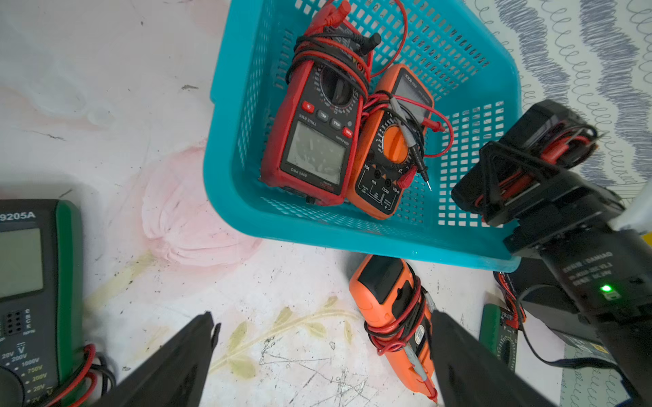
For the red multimeter located at (306, 164) and the orange multimeter located at (395, 303), the object closer to the fingertips of the gripper is the red multimeter.
For the basket located at (453, 54) and the orange-and-black multimeter located at (383, 160), the object farther from the fingertips of the gripper is the basket.
